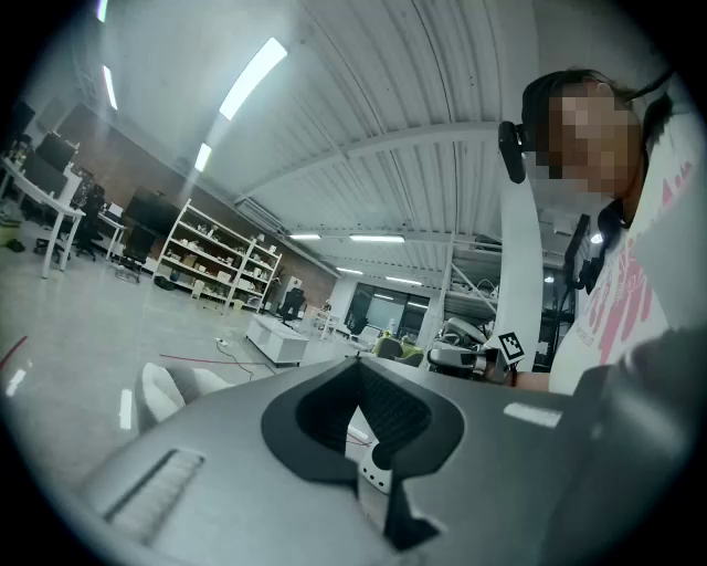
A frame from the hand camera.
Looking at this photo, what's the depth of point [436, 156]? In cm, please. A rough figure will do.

151 centimeters

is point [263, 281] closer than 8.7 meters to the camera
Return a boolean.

True

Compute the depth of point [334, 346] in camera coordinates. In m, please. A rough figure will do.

4.30 meters

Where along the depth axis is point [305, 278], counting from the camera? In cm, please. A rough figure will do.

635 centimeters

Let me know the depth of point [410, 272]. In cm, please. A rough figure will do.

492 centimeters

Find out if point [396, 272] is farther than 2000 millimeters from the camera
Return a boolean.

True

